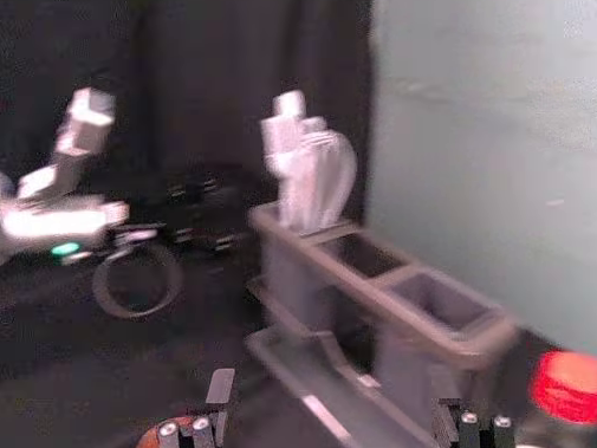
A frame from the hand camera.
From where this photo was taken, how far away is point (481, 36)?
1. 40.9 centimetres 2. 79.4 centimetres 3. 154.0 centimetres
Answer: 2. 79.4 centimetres
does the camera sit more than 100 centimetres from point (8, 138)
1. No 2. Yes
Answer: 1. No
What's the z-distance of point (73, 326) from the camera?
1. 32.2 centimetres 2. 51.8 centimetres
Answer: 2. 51.8 centimetres
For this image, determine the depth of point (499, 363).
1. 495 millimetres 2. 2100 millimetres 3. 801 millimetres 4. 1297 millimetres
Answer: 1. 495 millimetres
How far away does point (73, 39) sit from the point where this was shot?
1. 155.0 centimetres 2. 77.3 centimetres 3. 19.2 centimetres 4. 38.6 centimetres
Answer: 2. 77.3 centimetres
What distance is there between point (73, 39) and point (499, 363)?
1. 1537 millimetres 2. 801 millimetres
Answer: 2. 801 millimetres
